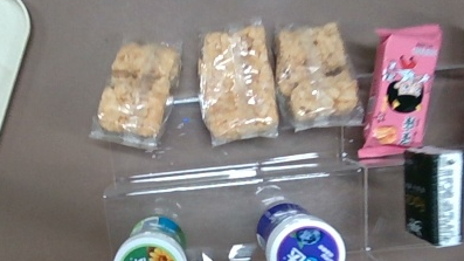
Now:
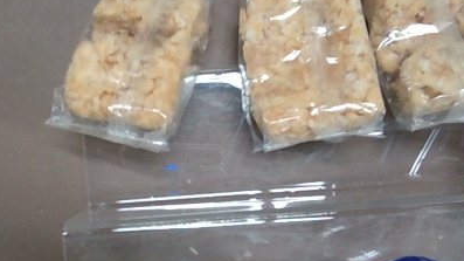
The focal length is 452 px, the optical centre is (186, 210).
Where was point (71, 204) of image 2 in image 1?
[103, 178]
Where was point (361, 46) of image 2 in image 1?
[265, 84]
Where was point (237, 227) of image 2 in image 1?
[203, 189]
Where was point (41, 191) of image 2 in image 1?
[84, 171]
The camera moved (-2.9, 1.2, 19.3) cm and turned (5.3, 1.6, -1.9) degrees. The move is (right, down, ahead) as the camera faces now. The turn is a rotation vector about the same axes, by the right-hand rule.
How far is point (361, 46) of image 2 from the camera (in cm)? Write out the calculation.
Same point in image 1: (265, 84)
Lens distortion: small
Corrected for the turn = (265, 84) rotated by (-5.3, -1.6, 1.9) degrees = (254, 131)
Parallax in x = 254 - 361 = -107 px
Pixels from centre = 254 - 186 = 68 px
Depth = (focal length * move right - pixels from centre * move ahead) / parallax = (452 * (-2.9) - 68 * 19.3) / (-107) = (-1310.8 - 1312.4) / (-107) = -2623.2 / (-107) = 24.5 cm
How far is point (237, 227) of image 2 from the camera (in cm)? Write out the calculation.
Same point in image 1: (203, 189)
Lens distortion: small
Corrected for the turn = (203, 189) rotated by (-5.3, -1.6, 1.9) degrees = (190, 231)
Parallax in x = 190 - 237 = -47 px
Pixels from centre = 190 - 186 = 4 px
Depth = (focal length * move right - pixels from centre * move ahead) / parallax = (452 * (-2.9) - 4 * 19.3) / (-47) = (-1310.8 - 77.2) / (-47) = -1388 / (-47) = 29.5 cm
